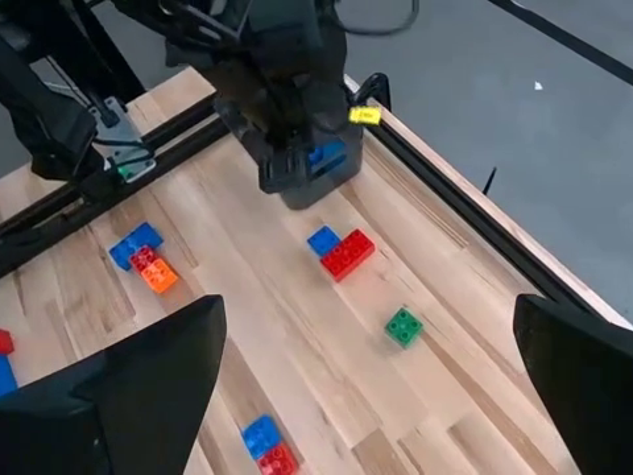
range to the spot at pixel 383,391: 0.464 meters.
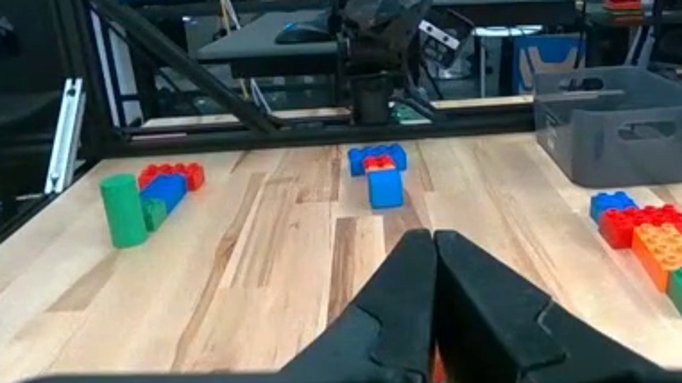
range to the spot at pixel 353,249: 0.503 meters.
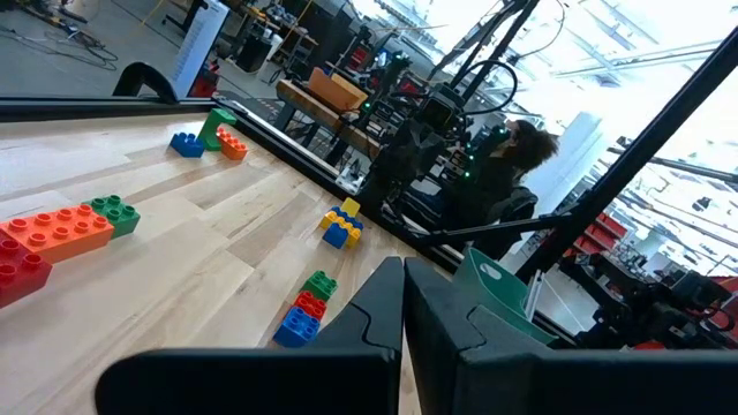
range to the spot at pixel 51,81: 2.281 meters.
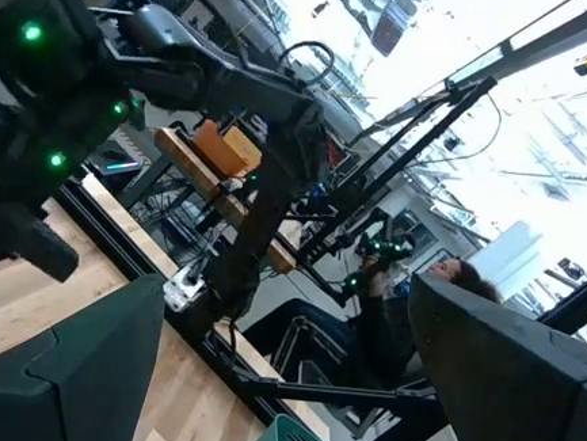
range to the spot at pixel 496,197: 4.775 meters.
